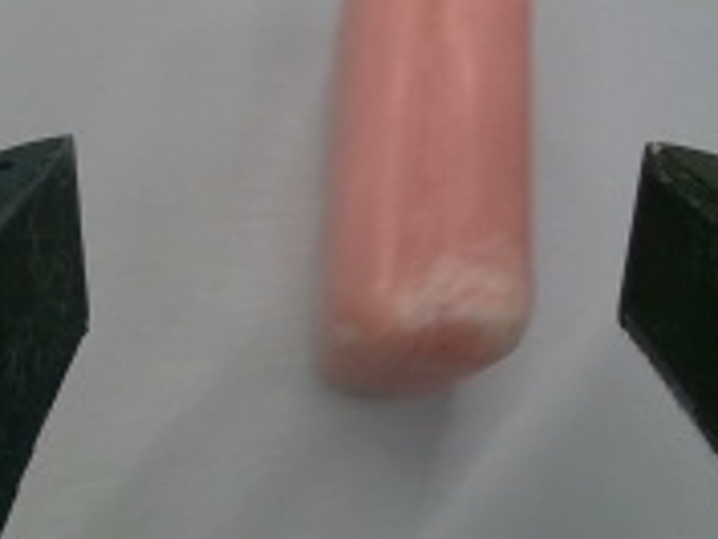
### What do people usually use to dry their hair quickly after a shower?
A hair dryer

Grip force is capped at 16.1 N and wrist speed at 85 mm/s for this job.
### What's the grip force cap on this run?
16.1 N

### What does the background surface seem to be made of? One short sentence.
It looks like fabric with a few soft folds.

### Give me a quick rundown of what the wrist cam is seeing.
A pink, rounded bar-like object with a pale, worn-looking patch near its end comes in from the top of the frame. It's on a plain light grey surface, with a dark gripper finger on each side. The image is fairly blurry.

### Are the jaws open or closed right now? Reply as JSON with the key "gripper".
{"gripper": "open"}

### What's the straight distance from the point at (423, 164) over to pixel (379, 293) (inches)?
0.8

